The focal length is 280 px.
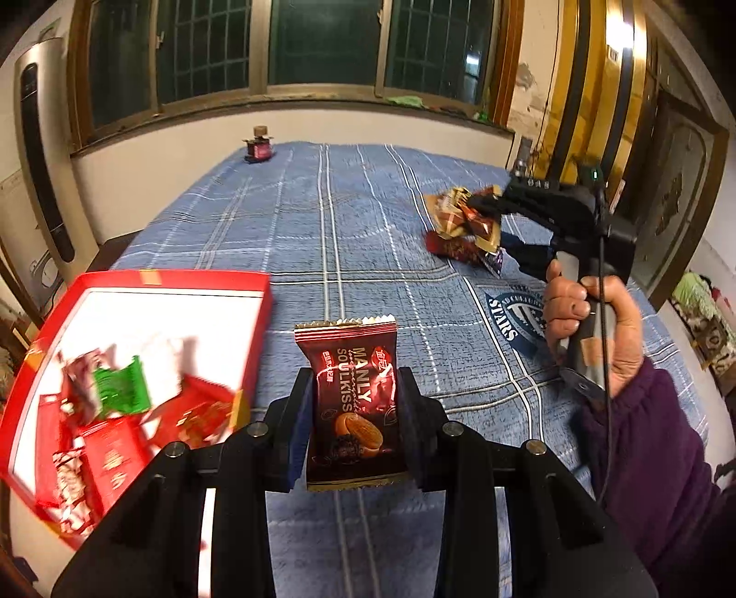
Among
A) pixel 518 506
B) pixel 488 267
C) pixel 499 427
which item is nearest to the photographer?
pixel 518 506

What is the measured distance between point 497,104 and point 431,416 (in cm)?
168.2

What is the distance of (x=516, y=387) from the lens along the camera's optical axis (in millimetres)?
216

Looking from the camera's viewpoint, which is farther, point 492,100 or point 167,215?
point 492,100

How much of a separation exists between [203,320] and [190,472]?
197 millimetres

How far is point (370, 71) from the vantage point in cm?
111.1

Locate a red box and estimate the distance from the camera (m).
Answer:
[152, 280], 0.241 m

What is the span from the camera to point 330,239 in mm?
358

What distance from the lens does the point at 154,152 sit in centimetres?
114.5

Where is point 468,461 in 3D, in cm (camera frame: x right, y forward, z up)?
(2.9, 6.1, -4.1)

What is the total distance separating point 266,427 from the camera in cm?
7.6

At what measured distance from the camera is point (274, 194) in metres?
0.44

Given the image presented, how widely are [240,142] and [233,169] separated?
2.968ft

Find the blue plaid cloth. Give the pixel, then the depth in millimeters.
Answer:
(349, 221), 381 millimeters

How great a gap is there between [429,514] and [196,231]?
1.394 ft

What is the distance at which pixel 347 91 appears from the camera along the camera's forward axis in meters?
1.18

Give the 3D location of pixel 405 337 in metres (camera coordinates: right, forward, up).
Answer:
(0.046, 0.252, -0.032)

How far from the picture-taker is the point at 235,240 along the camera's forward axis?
34.5 centimetres

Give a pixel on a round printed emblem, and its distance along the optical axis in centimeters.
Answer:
[515,315], 28.3 centimeters

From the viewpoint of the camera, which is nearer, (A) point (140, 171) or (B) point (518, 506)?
(B) point (518, 506)
